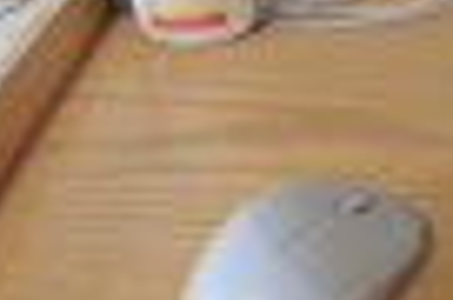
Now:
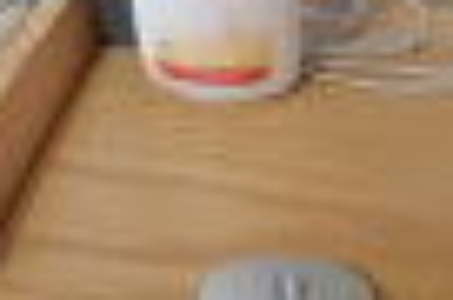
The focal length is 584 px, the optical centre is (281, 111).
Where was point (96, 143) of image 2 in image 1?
[104, 80]
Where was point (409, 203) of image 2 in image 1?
[330, 101]
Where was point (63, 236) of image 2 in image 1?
[74, 139]
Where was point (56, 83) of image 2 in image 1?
[75, 41]
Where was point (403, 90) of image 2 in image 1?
[340, 26]
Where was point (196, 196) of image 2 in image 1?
[171, 106]
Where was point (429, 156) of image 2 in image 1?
[353, 69]
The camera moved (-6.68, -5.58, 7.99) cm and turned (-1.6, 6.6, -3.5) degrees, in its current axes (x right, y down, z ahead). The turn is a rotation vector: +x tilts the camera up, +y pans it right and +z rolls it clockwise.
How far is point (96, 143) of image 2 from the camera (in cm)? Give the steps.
Same point in image 1: (104, 80)
Lens distortion: too large to triangulate
Estimated depth ≈ 28.2 cm
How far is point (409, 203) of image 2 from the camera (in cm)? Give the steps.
Same point in image 1: (330, 101)
Lens distortion: small
Without the rotation = (330, 101) rotated by (1.6, -6.6, 3.5) degrees = (264, 86)
Disparity in x = 264 - 409 = -145 px
Pixels from centre = 264 - 281 = -17 px
Depth = (focal length * move right - pixels from centre * move ahead) / disparity = (584 * (-6.68) - (-17) * 7.99) / (-145) = (-3901.12 - (-135.83)) / (-145) = -3765.29 / (-145) = 26.0 cm
